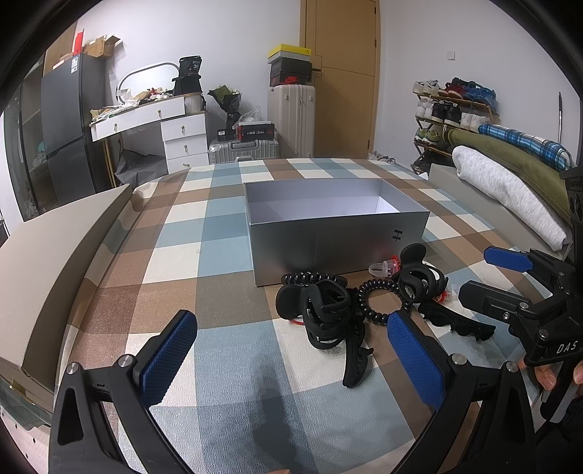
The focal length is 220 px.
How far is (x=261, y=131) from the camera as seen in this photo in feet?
4.301

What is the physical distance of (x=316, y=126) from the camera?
200.2cm

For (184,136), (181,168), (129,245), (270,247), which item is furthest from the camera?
(181,168)

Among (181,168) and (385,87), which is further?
(385,87)

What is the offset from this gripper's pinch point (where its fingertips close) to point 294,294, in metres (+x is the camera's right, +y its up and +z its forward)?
(0.003, 0.003, 0.026)

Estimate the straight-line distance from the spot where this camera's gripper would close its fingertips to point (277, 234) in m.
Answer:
0.062

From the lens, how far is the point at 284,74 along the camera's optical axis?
4.368ft

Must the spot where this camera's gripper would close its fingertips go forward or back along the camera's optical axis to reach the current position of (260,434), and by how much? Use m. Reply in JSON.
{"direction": "back", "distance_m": 0.032}

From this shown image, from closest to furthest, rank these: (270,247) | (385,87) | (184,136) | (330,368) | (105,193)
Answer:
(330,368)
(270,247)
(105,193)
(184,136)
(385,87)

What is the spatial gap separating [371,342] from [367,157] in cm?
258.9

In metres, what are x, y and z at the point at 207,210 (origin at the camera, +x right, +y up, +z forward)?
(-0.128, 0.060, 0.322)

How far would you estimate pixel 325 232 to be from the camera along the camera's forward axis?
180 mm

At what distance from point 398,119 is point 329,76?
0.798m

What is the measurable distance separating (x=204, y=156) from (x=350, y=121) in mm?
1537

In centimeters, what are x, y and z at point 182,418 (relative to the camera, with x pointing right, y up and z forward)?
(-6.9, -10.7, 10.0)

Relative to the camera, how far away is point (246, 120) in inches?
60.45

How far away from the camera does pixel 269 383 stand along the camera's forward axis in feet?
0.419

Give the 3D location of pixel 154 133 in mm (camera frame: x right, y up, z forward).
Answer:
(-1250, 1055, 1560)

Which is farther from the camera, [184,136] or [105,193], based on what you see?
[184,136]

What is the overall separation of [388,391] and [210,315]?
148mm

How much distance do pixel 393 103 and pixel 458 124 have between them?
1009mm

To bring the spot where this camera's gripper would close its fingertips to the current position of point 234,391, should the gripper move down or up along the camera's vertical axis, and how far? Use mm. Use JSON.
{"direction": "down", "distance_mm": 57}

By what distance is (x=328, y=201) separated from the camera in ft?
0.893

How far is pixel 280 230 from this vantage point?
0.556ft

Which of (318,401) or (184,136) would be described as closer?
(318,401)

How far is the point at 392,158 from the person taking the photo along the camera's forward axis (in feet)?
6.364

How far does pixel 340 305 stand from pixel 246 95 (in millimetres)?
2077
